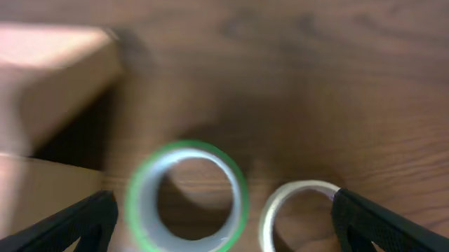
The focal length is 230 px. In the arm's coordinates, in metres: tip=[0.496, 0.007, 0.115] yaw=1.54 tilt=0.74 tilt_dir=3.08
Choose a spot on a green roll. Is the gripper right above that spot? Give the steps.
Green roll: at (187, 196)
Where the gripper would land: (219, 202)
Gap right in the image ≈ -0.029 m
Gap up in the image ≈ 0.005 m
Image right, in the arm's axes = (cos(yaw), sin(yaw)) = (cos(1.54), sin(1.54)) = (0.031, 1.000)
Image up, in the arm's axes = (-sin(yaw), cos(yaw)) = (-1.000, 0.031)
Move = gap right × image right + gap up × image up = -0.029 × (0.031, 1.000) + 0.005 × (-1.000, 0.031) = (-0.006, -0.029) m
Target = tip + move = (0.496, 0.007) + (-0.006, -0.029) = (0.490, -0.022) m
Length of the move = √((-0.006)² + (-0.029)²) = 0.030 m
Lined up (within 0.02 m)? 0.030 ≥ 0.02, so no
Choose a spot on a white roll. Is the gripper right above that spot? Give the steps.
White roll: at (298, 213)
Where the gripper would land: (219, 202)
Gap right in the image ≈ 0.073 m
Gap up in the image ≈ -0.009 m
Image right, in the arm's axes = (cos(yaw), sin(yaw)) = (cos(1.54), sin(1.54)) = (0.031, 1.000)
Image up, in the arm's axes = (-sin(yaw), cos(yaw)) = (-1.000, 0.031)
Move = gap right × image right + gap up × image up = 0.073 × (0.031, 1.000) + (-0.009) × (-1.000, 0.031) = (0.011, 0.073) m
Target = tip + move = (0.496, 0.007) + (0.011, 0.073) = (0.507, 0.080) m
Length of the move = √(0.011² + 0.073²) = 0.074 m
Lined up (within 0.02 m)? 0.074 ≥ 0.02, so no
